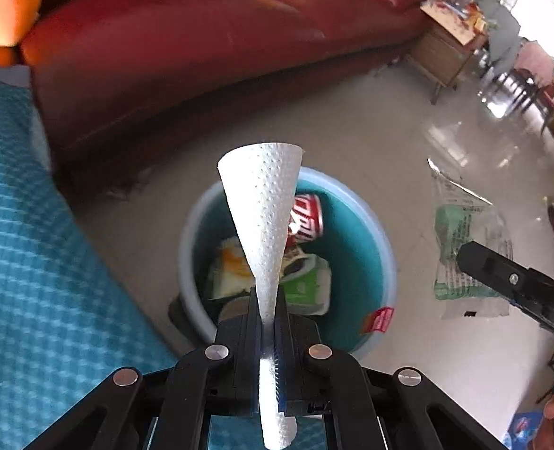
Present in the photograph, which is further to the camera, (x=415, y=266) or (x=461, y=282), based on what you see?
(x=415, y=266)

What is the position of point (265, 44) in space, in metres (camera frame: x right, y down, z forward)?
(-0.021, -0.406, 0.565)

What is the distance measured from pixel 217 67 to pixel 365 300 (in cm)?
49.3

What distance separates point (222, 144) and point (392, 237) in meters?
0.627

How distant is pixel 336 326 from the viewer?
349 mm

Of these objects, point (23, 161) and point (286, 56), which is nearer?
point (23, 161)

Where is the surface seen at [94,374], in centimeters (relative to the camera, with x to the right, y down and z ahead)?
(-11.3, 9.4, 13.8)

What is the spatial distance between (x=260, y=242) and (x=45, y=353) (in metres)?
0.167

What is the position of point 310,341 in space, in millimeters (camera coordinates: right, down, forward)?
(11, 36, 86)

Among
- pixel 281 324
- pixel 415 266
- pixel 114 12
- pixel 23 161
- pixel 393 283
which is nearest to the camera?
pixel 281 324

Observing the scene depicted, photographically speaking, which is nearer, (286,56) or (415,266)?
(286,56)

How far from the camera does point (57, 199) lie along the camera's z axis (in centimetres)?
21.7

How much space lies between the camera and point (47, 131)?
32.9cm

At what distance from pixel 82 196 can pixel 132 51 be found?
12.72 inches

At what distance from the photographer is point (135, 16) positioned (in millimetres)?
444

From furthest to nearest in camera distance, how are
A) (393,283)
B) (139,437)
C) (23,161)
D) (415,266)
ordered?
1. (415,266)
2. (393,283)
3. (23,161)
4. (139,437)

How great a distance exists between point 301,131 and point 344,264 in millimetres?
743

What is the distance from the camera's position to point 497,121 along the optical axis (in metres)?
1.882

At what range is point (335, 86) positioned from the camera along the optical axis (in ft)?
4.034

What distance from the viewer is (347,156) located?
1024mm

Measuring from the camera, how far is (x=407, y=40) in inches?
44.75

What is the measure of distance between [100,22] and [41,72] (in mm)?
189

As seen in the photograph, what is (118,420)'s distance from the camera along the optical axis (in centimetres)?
4.6
